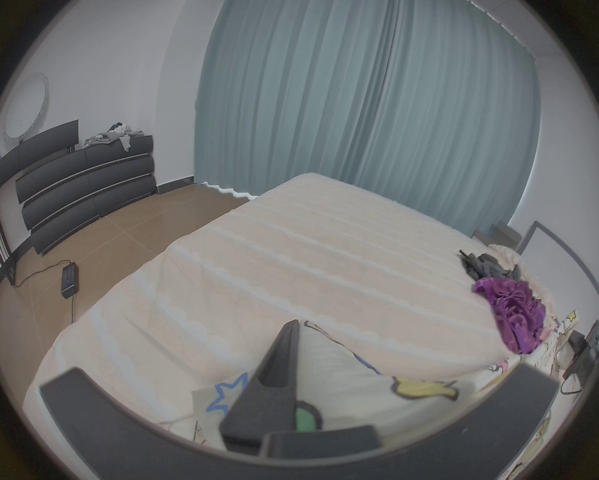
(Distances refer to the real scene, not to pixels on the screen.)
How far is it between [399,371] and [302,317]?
0.415ft

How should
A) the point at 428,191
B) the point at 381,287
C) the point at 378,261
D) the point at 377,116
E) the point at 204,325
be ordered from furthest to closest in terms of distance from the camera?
the point at 428,191 → the point at 377,116 → the point at 378,261 → the point at 381,287 → the point at 204,325

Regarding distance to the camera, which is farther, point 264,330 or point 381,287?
point 381,287

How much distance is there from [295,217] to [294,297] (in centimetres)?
22.5

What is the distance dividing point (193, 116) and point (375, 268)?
6.437ft

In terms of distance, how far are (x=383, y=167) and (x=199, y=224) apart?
138.5 cm

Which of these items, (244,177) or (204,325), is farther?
(244,177)

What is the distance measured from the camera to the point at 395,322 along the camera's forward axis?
18.3cm

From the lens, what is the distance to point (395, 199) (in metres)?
1.137

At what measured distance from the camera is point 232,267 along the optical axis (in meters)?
0.211

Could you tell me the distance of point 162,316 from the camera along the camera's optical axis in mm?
128

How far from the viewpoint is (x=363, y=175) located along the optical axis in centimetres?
112.6

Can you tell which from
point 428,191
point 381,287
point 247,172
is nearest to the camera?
point 381,287

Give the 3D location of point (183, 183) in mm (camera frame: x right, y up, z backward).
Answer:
(-1250, 604, -1478)

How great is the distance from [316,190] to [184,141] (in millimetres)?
1569

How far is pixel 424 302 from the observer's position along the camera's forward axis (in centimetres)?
22.3

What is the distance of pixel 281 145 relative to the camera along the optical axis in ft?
3.976

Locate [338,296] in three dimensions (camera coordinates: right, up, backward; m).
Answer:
(0.054, -0.077, -0.208)

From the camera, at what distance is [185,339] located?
4.69 inches

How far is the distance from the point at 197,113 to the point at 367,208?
1.802 meters

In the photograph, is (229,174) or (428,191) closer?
(428,191)

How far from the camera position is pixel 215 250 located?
0.231 meters

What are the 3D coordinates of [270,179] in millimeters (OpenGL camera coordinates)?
(-255, 542, -1394)
